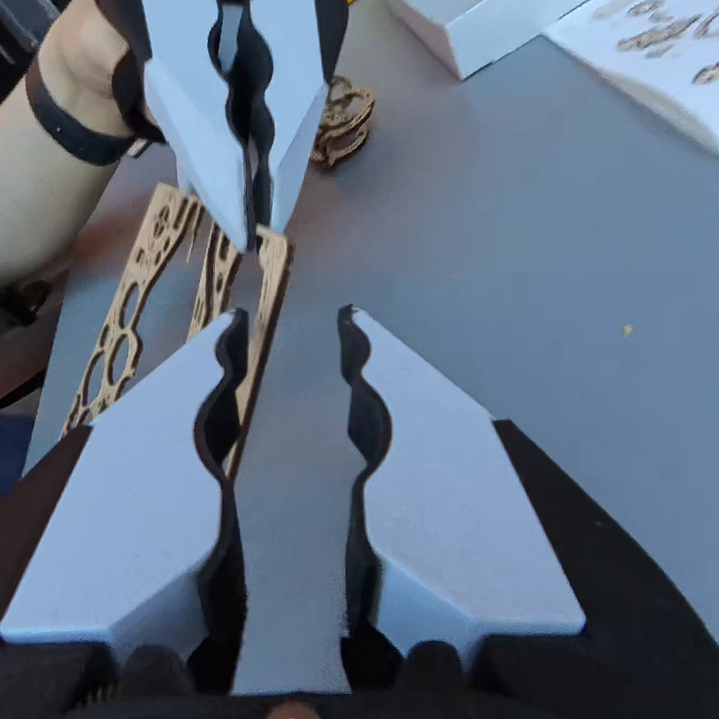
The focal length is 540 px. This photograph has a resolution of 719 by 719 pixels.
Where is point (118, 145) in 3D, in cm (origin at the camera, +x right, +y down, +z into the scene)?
(-14.1, -12.4, 30.2)

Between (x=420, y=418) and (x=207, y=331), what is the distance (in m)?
0.052

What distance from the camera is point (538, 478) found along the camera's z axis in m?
0.086

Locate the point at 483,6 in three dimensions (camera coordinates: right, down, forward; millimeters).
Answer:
(64, -189, 301)

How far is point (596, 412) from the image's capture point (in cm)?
18.8

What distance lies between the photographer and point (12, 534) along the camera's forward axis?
70 mm

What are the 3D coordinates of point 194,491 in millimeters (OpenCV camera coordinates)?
(-25, 20, 78)

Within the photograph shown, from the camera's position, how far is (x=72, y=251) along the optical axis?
454 mm

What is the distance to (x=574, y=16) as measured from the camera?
0.312m

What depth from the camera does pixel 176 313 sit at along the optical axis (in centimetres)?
32.9

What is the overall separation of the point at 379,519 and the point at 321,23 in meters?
0.186

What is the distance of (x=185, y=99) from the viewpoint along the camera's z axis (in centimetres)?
16.3

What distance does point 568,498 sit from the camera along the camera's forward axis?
0.275ft

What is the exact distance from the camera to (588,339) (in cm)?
20.4
